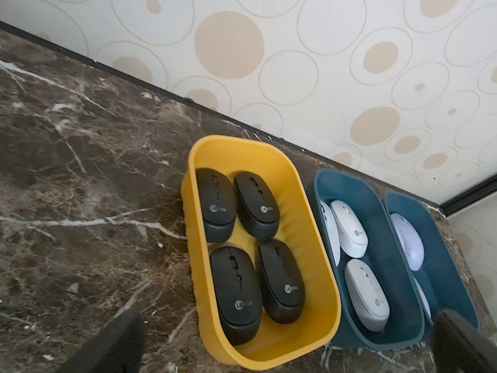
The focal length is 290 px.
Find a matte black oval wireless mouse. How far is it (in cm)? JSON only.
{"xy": [259, 212], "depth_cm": 38.7}
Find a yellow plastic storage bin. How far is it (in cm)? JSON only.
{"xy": [316, 320], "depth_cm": 34.2}
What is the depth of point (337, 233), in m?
0.474
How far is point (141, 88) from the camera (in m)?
0.425
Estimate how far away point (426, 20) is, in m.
0.446
